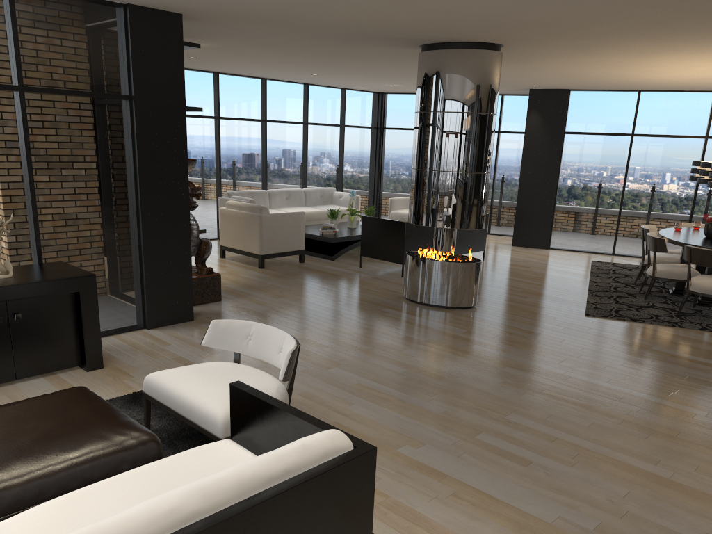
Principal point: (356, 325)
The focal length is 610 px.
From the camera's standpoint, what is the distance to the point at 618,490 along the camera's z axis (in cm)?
333

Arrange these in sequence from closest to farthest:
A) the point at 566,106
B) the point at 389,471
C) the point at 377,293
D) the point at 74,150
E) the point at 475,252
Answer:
1. the point at 389,471
2. the point at 74,150
3. the point at 377,293
4. the point at 475,252
5. the point at 566,106

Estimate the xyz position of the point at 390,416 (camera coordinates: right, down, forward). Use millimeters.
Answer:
(230, 609, 4109)

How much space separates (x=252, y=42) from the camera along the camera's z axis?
671 centimetres

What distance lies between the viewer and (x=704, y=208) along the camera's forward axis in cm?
1016

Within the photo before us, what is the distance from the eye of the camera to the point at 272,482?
1860 mm

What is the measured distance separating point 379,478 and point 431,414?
94cm

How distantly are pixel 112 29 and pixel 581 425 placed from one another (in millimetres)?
4712

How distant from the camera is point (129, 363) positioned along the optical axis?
4.85 meters

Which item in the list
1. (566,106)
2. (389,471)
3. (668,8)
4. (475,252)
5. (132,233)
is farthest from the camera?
(566,106)

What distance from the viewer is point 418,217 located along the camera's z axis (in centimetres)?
676

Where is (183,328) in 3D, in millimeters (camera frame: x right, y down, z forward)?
(-1622, 26, 5785)

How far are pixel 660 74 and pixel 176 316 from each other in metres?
6.78

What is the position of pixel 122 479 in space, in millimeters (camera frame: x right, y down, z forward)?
(-874, 574, 2293)

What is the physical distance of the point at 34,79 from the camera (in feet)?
15.2

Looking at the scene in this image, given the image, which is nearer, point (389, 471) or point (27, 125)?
point (389, 471)

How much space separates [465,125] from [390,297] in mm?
2102

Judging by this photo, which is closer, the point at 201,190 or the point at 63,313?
the point at 63,313

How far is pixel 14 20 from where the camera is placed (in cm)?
442

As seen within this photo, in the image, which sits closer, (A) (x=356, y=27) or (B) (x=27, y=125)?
(B) (x=27, y=125)

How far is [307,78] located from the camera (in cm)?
1041

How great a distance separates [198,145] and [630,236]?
754 centimetres

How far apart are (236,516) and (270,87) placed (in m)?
10.4
